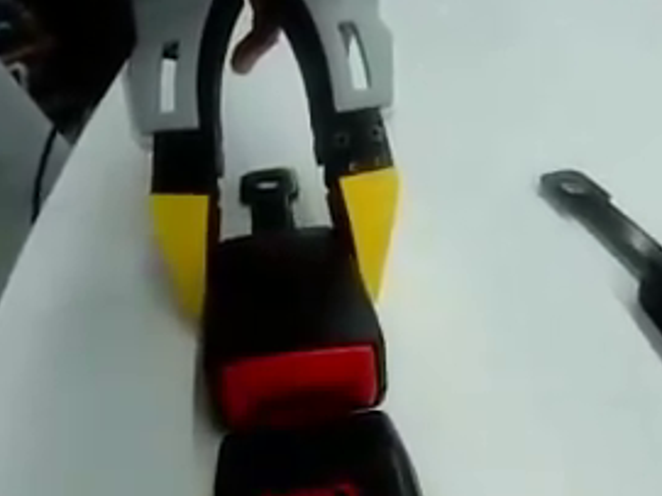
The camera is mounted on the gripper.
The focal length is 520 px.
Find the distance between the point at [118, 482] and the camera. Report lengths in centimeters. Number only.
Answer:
13.5
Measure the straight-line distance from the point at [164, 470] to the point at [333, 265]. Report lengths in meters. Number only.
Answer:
0.084
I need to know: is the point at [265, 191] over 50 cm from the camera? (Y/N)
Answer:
N
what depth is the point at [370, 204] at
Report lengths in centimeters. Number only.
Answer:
18.0
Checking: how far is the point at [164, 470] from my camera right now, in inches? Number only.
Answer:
5.5
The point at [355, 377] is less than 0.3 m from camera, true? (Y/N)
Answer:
Y
